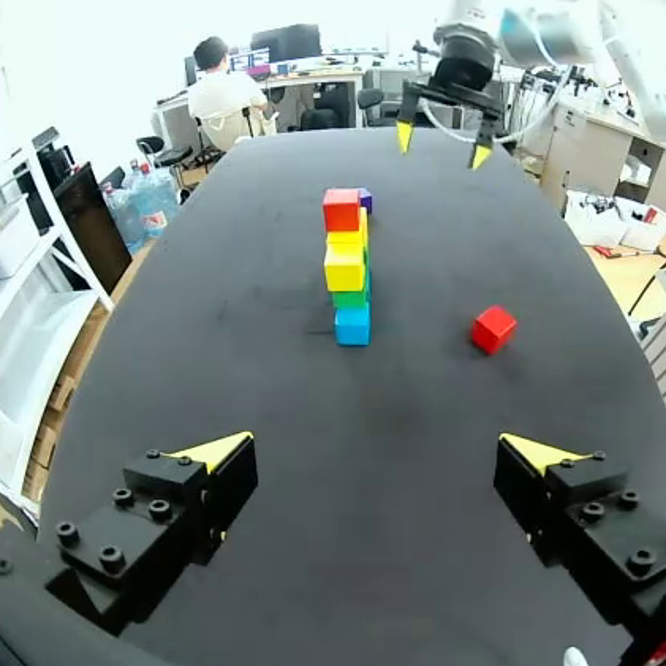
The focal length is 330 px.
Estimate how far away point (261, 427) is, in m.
0.270
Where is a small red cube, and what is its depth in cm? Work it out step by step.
Position in the image: (494, 326)
Edges: (475, 346), (508, 313)
Apparent size = sqrt((508 - 475)**2 + (346 - 313)**2) = 47 px
Actual size ~ 4.6 cm
Depth = focal length * actual size / apparent size = 330 * 4.6 / 47 = 32.3 cm
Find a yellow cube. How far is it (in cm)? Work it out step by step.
Position in the image: (344, 258)
Edges: (344, 244), (344, 290)
Apparent size = 290 - 244 = 46 px
Actual size ~ 4.0 cm
Depth = focal length * actual size / apparent size = 330 * 4.0 / 46 = 28.7 cm
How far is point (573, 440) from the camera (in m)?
0.252
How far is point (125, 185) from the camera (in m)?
1.643
